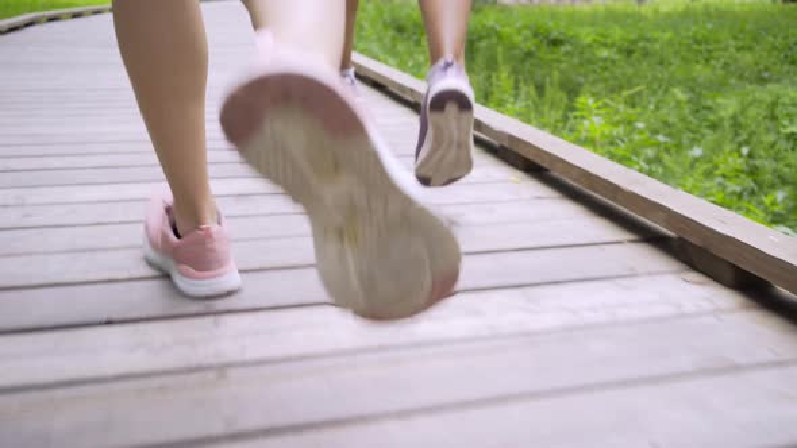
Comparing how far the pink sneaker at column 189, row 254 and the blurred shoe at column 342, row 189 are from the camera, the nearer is the blurred shoe.
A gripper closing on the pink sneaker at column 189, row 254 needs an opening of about 3.4 in.
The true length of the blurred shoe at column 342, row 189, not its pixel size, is 9.9 in.
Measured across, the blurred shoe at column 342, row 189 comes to 3.3 in.
